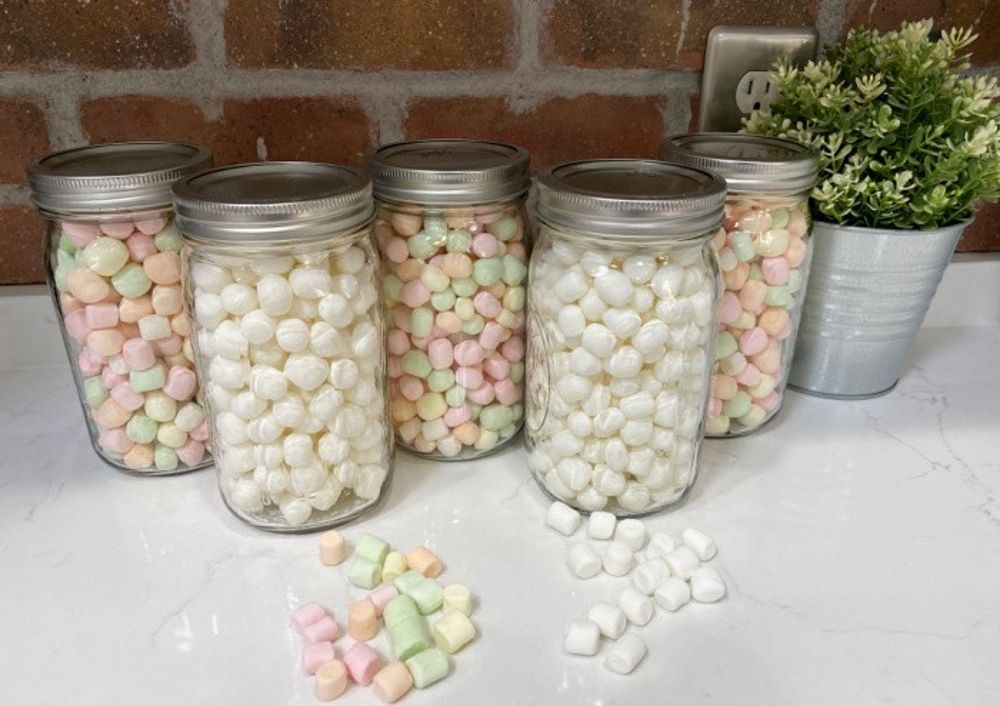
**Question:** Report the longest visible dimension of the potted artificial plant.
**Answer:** About 8.0 inches

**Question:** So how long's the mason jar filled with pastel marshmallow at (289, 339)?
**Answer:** About 6.6 inches

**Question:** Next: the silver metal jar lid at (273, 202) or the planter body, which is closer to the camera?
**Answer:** The silver metal jar lid

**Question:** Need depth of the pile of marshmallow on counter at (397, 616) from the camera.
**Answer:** About 21.6 inches

